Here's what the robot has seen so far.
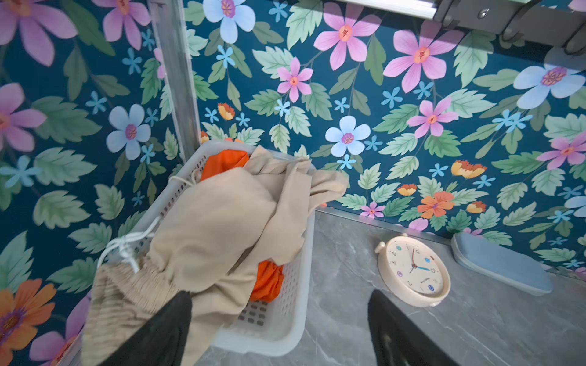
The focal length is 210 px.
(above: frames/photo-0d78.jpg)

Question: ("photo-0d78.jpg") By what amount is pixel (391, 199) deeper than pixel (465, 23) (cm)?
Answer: 24.3 cm

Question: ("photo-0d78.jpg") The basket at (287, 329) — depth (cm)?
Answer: 25.2 cm

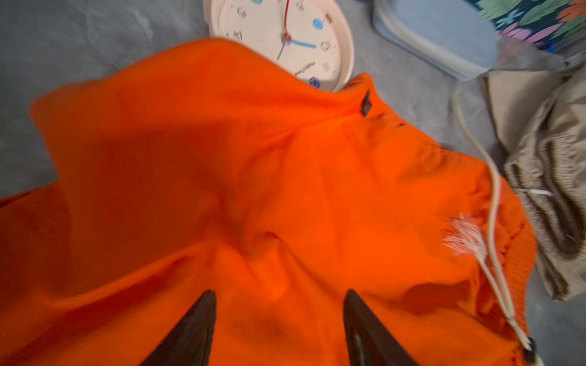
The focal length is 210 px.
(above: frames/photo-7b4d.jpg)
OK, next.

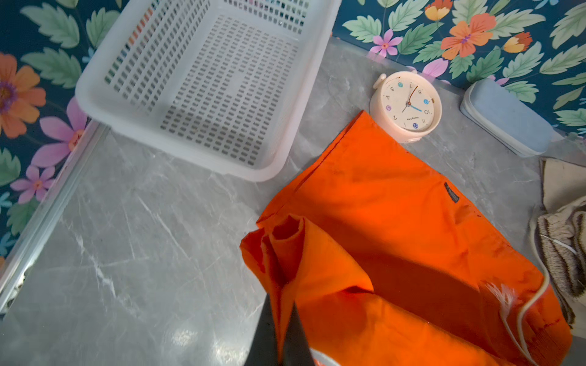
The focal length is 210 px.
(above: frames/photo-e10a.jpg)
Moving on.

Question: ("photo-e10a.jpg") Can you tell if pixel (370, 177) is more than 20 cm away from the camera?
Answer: Yes

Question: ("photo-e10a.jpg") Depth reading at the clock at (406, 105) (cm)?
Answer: 39.0 cm

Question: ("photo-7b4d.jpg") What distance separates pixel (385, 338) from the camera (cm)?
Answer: 6.4 cm

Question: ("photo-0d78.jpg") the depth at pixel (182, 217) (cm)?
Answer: 24.2 cm

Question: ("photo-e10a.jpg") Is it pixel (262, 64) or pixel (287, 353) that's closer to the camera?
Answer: Pixel (287, 353)

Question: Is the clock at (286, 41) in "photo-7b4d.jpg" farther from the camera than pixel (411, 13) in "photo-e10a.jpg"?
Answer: No

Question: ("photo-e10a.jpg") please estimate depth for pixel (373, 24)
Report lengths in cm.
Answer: 41.8 cm

